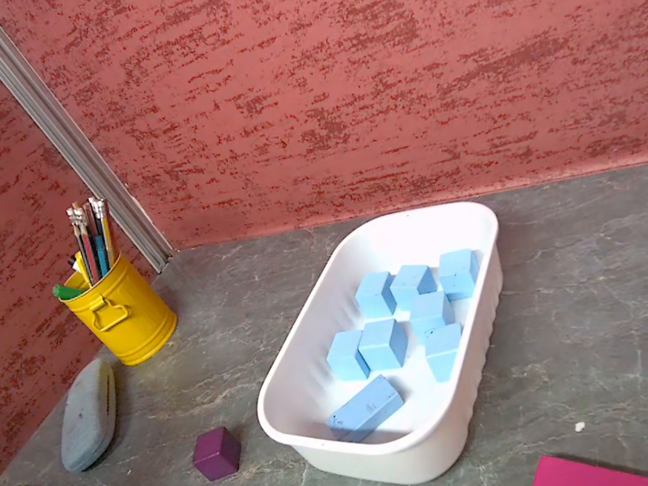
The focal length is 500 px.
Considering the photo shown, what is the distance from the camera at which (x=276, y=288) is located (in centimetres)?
63.8

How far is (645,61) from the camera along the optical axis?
0.453 meters

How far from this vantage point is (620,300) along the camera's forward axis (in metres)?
0.378

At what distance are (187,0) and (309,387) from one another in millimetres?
429

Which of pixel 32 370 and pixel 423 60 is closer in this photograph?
pixel 423 60

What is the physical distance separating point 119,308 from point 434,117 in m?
0.430

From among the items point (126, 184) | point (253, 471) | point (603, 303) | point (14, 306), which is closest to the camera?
point (603, 303)

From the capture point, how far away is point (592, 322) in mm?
375

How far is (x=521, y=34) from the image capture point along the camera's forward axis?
18.88 inches

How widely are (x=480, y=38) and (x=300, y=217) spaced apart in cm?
34.3

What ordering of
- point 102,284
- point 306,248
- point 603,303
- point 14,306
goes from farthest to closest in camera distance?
point 14,306
point 306,248
point 102,284
point 603,303

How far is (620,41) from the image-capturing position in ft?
1.481

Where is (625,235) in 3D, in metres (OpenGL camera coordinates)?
(0.261, 0.004, -0.425)

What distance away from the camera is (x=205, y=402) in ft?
1.741

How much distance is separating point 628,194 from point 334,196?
0.355 metres

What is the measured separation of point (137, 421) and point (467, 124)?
481mm

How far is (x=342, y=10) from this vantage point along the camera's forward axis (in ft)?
1.749

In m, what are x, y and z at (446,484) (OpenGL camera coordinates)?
(0.086, -0.159, -0.331)

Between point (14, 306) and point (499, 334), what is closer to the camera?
point (499, 334)

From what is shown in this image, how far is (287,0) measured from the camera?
552mm

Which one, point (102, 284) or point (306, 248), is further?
point (306, 248)

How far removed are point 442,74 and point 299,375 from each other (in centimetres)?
32.1

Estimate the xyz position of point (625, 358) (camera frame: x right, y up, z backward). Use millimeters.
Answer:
(214, -77, -338)
